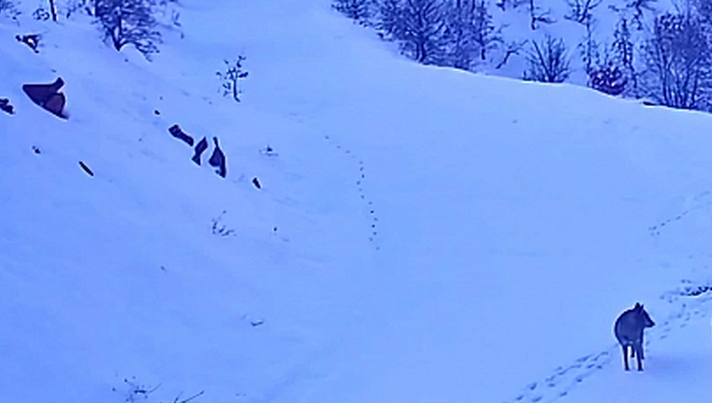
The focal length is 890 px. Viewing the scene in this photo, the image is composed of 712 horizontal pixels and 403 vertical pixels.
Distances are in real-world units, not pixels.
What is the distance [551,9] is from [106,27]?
3418cm

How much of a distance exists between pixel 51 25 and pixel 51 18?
2.62 meters

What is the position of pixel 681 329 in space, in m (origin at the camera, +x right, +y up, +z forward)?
(3.65, -1.44, 9.61)

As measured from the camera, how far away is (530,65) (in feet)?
153

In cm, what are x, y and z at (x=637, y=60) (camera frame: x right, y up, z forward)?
(1446, 725, 4471)

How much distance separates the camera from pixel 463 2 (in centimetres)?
5199

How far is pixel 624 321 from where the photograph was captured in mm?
8086

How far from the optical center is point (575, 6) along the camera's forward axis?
5174 cm

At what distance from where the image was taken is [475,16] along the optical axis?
163ft

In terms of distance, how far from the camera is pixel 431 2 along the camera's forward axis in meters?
41.3

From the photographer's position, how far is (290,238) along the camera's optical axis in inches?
533

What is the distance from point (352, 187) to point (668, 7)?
4005 cm

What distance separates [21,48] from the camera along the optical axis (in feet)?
49.3

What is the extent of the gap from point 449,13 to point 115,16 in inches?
1075

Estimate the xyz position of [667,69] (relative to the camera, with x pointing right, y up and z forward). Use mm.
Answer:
(13124, 5581, 36563)

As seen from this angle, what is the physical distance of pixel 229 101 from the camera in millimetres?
22566
